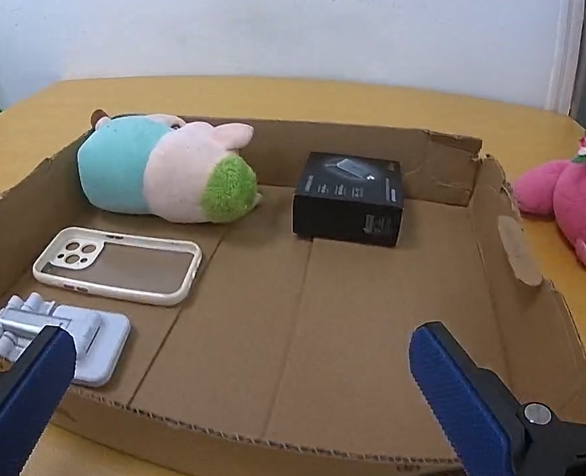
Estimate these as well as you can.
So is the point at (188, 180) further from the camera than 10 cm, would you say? Yep
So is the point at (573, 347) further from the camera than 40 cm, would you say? Nope
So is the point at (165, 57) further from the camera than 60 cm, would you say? Yep
